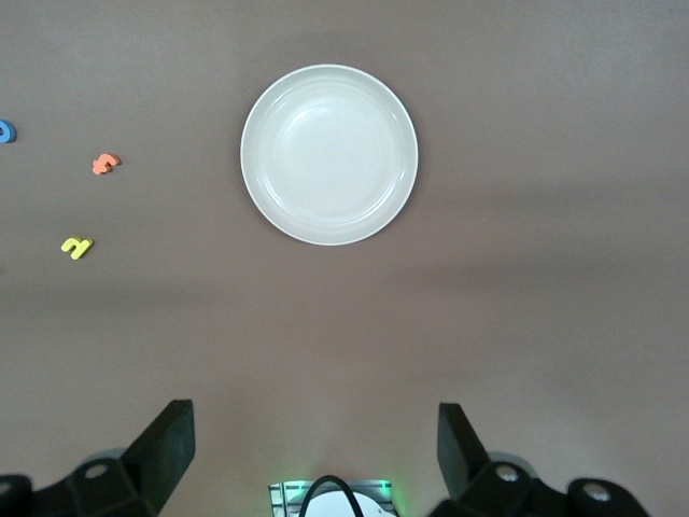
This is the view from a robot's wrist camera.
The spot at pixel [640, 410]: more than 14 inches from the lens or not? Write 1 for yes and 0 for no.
1

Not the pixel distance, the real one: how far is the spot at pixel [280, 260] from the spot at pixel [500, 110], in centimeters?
31.2 centimeters

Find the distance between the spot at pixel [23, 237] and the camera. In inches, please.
20.5 inches

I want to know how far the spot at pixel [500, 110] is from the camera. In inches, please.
18.3 inches

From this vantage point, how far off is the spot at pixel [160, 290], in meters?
0.545 meters

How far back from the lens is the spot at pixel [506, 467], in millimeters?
105 millimeters

